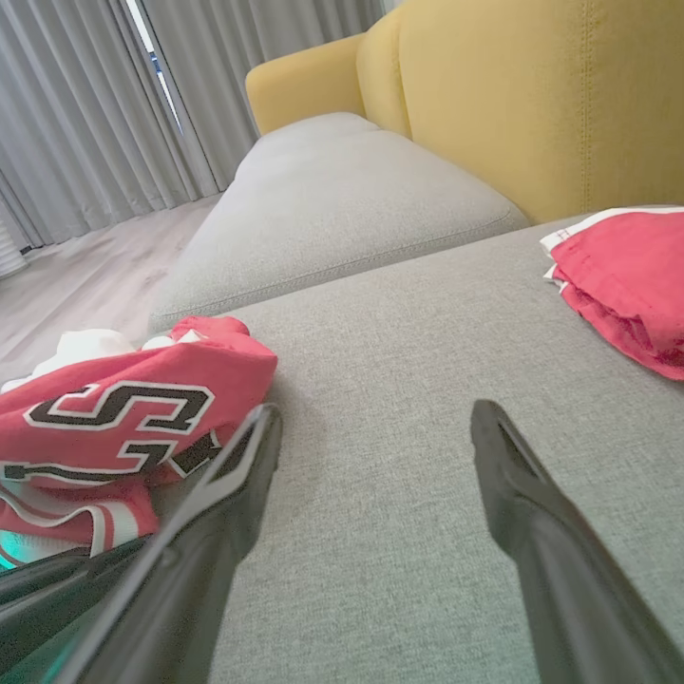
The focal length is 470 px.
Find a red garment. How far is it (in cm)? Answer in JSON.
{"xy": [32, 473], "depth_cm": 19.2}
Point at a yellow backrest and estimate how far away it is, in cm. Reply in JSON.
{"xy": [602, 103], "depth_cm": 49.6}
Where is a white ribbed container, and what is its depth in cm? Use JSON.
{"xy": [3, 259], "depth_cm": 279.0}
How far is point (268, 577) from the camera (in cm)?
18.8
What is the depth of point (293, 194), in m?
0.837
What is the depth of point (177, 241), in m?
2.441
